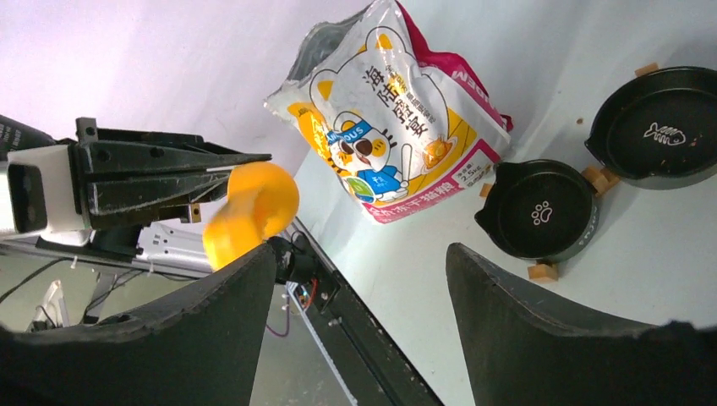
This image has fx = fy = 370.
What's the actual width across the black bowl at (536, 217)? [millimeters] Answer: About 132 millimeters.
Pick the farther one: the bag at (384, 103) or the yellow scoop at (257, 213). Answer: That's the bag.
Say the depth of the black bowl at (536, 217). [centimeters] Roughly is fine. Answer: I'd say 47 centimeters.
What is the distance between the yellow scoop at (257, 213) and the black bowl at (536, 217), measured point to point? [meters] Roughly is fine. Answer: Roughly 0.36 meters in a straight line.
